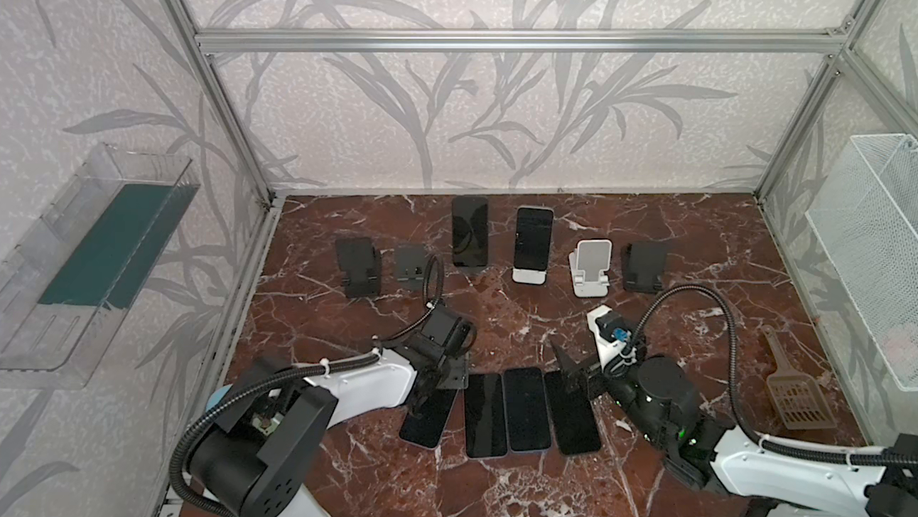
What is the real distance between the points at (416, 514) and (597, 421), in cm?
33.1
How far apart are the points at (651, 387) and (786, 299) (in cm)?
59.6
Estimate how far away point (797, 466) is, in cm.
53.3
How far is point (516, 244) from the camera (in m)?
1.036
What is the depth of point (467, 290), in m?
1.076
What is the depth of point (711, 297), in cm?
66.1
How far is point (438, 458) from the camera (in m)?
0.861
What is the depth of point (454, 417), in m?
0.901
